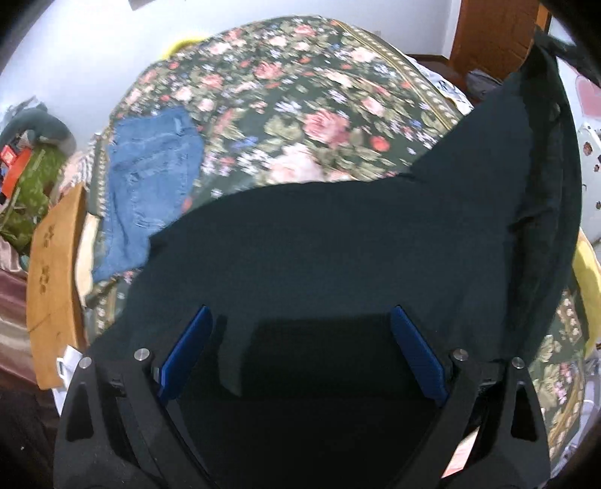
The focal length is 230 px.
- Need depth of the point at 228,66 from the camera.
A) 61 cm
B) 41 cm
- B
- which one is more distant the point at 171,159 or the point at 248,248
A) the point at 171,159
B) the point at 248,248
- A
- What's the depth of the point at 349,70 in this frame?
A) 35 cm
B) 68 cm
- A
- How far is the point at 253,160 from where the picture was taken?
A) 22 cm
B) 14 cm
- A
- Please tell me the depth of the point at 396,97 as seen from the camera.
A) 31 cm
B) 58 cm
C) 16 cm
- A
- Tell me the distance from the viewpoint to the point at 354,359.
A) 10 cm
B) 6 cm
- A
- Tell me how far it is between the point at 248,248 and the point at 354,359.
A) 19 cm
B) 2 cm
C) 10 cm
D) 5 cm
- C
